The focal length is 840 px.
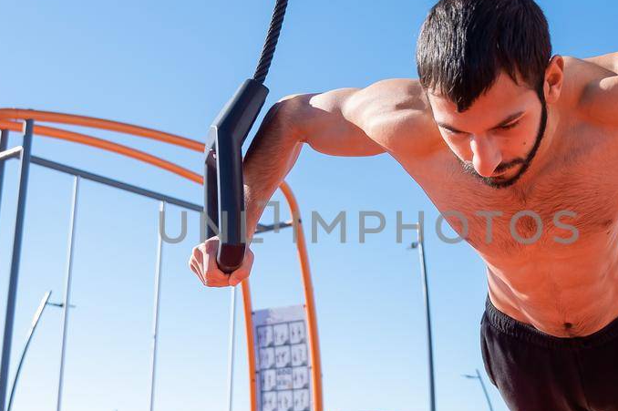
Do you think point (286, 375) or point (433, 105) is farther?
point (286, 375)

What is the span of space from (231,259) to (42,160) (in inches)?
265

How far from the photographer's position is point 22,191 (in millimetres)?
7212

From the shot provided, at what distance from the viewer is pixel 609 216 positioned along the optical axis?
2.07m

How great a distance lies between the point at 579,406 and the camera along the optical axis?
8.52 ft

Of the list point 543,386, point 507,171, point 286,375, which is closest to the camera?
point 507,171

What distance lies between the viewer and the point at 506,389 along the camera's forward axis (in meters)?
2.67

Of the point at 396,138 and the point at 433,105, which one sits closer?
the point at 433,105

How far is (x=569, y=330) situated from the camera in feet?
7.88

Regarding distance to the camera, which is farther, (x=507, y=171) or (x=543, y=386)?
(x=543, y=386)

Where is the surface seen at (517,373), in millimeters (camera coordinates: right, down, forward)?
(654, 524, 2578)

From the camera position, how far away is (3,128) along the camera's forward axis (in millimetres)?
7536

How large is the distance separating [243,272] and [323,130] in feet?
2.04

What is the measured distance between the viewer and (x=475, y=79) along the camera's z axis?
1.70m

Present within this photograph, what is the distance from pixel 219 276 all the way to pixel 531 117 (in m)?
0.75

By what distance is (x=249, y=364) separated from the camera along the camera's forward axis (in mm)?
7922

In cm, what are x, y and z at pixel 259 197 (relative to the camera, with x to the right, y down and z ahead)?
(-12, -2, 209)

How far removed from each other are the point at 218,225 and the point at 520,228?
0.91 m

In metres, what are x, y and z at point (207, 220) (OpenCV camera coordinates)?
(-0.20, 0.03, 1.74)

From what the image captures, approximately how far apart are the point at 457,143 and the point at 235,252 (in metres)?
0.58

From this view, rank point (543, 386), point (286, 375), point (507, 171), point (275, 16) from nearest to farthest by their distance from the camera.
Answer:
point (275, 16) < point (507, 171) < point (543, 386) < point (286, 375)

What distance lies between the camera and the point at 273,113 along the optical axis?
2243 millimetres

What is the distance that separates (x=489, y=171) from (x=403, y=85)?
22.2 inches
